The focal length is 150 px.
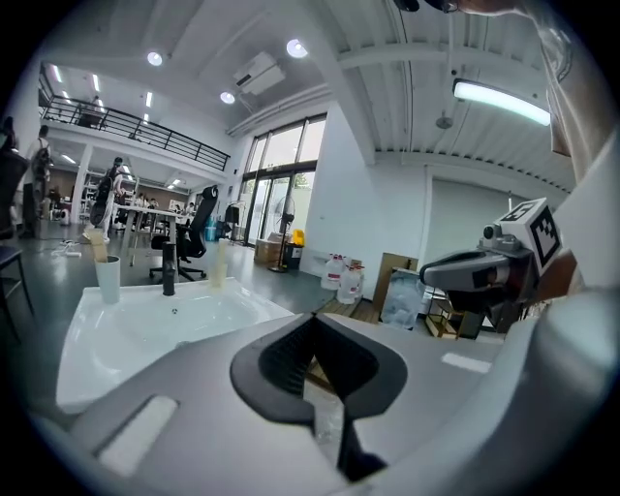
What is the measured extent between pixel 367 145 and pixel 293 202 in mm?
2264

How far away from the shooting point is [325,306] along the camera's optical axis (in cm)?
172.2

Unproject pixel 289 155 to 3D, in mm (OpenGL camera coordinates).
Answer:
(-683, 2612, -3867)

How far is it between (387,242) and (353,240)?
0.608m

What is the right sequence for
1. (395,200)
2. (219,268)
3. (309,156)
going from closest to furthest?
(219,268)
(395,200)
(309,156)

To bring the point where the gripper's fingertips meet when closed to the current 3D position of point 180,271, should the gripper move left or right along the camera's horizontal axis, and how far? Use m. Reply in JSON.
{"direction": "left", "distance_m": 1.399}

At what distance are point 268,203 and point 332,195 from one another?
2150 millimetres

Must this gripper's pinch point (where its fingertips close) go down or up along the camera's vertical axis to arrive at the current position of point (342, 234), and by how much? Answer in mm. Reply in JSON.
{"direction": "up", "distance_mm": 236}

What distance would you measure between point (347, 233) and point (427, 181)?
1.737 metres

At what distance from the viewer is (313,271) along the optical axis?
9.419 feet

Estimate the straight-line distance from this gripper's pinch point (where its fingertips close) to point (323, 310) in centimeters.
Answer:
166.7

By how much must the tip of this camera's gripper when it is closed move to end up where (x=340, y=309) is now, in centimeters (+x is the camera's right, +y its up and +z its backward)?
(34.1, -75.9, -160.2)

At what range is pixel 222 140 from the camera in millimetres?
4474

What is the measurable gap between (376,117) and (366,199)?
1359 millimetres

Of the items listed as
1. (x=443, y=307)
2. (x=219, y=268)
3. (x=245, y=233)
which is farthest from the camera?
(x=245, y=233)

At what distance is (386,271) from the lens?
2.329 meters

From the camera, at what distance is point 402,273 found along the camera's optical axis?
5.812 ft

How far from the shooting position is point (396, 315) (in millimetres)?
1765

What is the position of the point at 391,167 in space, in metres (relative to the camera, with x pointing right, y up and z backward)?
(1.454, 1.421, -2.304)

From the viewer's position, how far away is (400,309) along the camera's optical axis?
1746 millimetres

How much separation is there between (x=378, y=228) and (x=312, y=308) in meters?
1.797

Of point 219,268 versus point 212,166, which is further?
point 212,166

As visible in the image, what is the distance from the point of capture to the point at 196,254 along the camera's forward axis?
1.315 meters

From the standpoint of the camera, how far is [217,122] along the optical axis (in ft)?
13.088

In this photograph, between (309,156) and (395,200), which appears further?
(309,156)

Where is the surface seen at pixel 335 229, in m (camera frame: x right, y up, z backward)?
(0.454, 0.301, -2.821)

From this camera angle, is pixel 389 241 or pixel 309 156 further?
pixel 309 156
